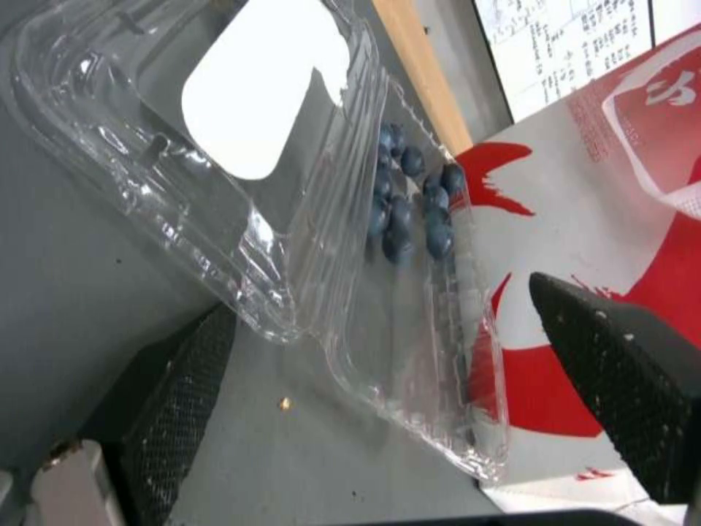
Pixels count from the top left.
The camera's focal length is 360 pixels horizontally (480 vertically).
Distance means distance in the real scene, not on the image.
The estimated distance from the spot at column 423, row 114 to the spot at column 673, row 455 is 0.401 m.
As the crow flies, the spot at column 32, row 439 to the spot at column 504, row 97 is 3.029 m.
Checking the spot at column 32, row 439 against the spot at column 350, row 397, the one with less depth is the spot at column 32, row 439.
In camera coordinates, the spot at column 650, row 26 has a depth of 2.219 m.
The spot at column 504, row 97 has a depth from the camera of 2.668 m.
